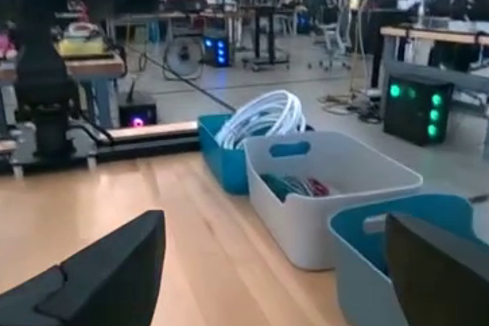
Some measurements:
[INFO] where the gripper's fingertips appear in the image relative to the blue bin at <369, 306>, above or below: above
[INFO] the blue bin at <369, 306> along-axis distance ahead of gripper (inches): 6.1
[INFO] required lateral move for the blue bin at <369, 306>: right
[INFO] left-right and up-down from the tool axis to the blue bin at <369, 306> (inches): 3.2 to the right, then 6.0 down
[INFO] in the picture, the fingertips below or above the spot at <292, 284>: above
